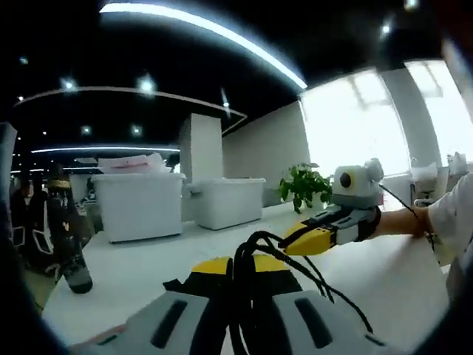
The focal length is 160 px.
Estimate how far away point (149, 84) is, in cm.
200.7
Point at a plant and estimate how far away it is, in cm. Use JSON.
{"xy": [304, 183], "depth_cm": 92.7}
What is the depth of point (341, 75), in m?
1.924
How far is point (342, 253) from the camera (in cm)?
29.3
